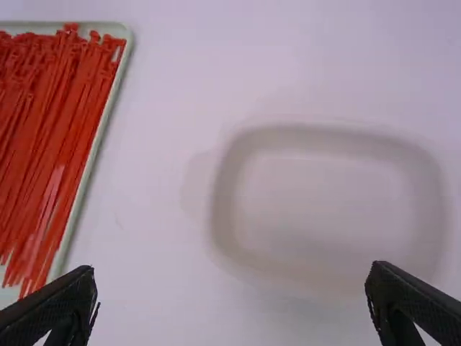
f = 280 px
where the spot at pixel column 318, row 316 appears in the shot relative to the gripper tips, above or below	below
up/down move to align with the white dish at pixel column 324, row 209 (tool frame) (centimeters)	6.9 down
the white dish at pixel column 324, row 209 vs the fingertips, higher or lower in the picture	higher
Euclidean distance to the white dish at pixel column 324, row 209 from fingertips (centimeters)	18.7
